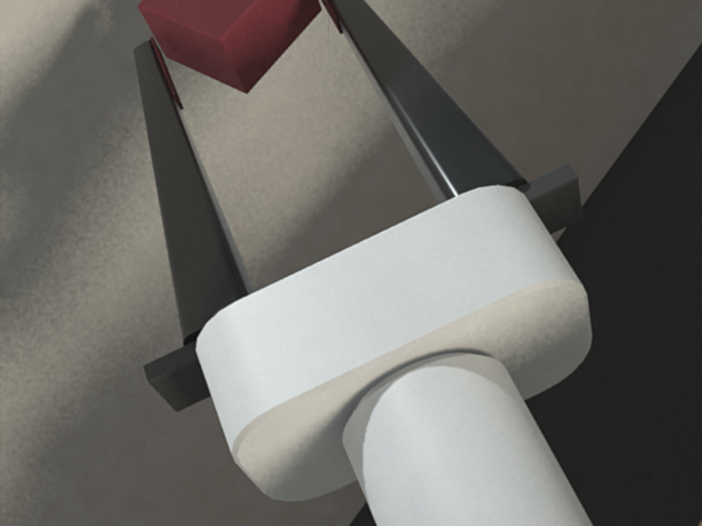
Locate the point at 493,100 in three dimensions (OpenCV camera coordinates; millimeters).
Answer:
(118, -134, 868)

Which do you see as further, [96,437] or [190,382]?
[96,437]

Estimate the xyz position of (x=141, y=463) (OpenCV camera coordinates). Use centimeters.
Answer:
(-12.7, 12.1, 63.7)

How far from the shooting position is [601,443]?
1.329 m

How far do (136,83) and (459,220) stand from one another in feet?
0.729

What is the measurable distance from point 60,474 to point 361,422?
1.178 ft

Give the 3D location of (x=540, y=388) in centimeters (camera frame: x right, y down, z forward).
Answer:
(4.9, 3.3, 27.3)

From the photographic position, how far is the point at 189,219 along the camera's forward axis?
0.290 metres

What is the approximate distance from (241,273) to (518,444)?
9.1 centimetres

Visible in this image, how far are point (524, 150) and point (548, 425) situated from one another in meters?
0.442

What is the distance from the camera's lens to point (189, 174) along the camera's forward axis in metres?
0.301

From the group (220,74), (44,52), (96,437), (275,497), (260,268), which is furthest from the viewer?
(260,268)

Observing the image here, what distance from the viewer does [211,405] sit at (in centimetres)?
68.4

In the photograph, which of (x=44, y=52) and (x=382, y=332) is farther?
(x=44, y=52)

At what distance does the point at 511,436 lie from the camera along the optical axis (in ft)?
0.743

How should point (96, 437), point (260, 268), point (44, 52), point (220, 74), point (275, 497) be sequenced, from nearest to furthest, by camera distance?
point (275, 497) → point (220, 74) → point (44, 52) → point (96, 437) → point (260, 268)

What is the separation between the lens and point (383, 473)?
23.0 centimetres

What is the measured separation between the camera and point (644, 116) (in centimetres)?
157.3

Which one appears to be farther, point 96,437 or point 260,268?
point 260,268

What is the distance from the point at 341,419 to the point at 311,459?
1.7 centimetres

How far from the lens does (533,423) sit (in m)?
0.237

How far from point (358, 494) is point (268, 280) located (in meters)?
0.632

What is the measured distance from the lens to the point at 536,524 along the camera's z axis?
212 mm
